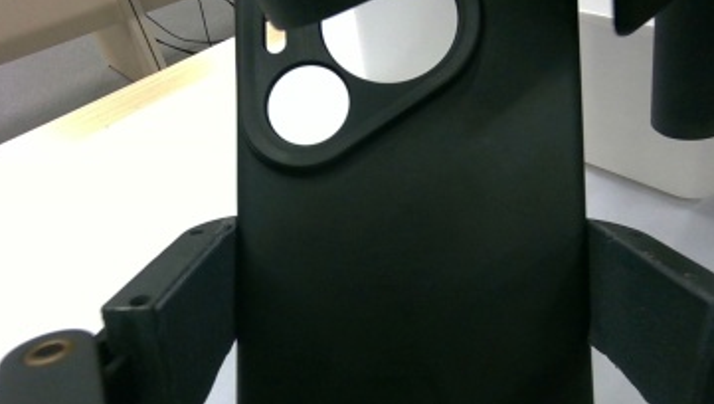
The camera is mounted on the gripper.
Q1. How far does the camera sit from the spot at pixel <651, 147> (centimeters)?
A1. 23.3 cm.

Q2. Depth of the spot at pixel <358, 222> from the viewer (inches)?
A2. 3.4 in.

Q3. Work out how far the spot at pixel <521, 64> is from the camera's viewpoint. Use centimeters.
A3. 8.3 cm.

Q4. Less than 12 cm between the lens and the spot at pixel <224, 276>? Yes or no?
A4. Yes.

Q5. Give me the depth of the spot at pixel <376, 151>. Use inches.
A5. 3.4 in.

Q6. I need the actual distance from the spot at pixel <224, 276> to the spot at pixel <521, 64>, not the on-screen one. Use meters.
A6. 0.072 m.

